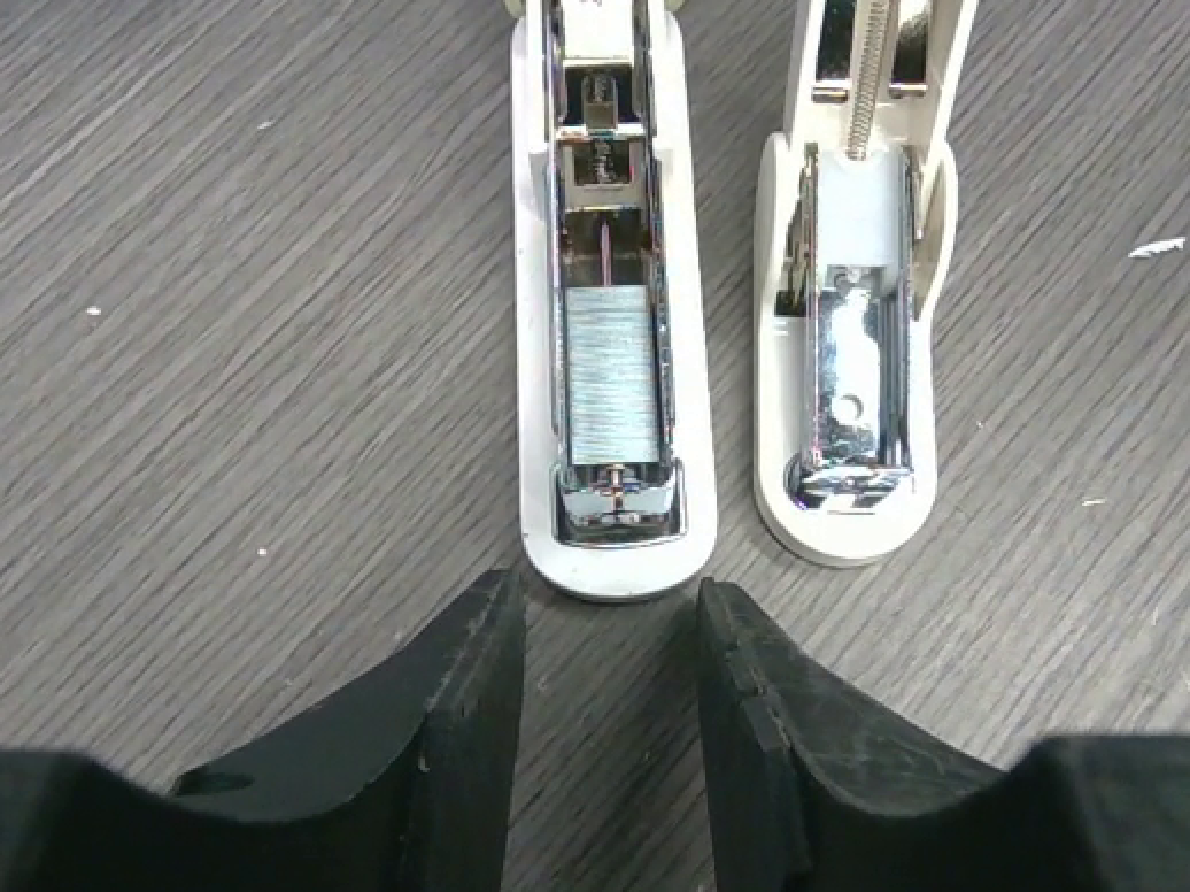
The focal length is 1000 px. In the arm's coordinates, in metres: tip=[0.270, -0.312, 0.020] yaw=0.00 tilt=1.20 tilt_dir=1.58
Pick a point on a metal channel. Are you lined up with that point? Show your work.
Metal channel: at (609, 364)
Going straight down, the gripper lands at: (603, 602)
Error right in the image ≈ 0.002 m
Error up in the image ≈ 0.030 m
Image right, in the arm's axes = (cos(yaw), sin(yaw)) = (cos(0.00), sin(0.00)) = (1.000, 0.000)
Image up, in the arm's axes = (-sin(yaw), cos(yaw)) = (0.000, 1.000)
Move = error right · image right + error up · image up = 0.002 · (1.000, 0.000) + 0.030 · (0.000, 1.000) = (0.002, 0.030) m
Goal = tip + move = (0.270, -0.312) + (0.002, 0.030) = (0.272, -0.282) m
Length of the move = √(0.002² + 0.030²) = 0.030 m
Lined up (within 0.02 m)? 0.030 ≥ 0.02, so no
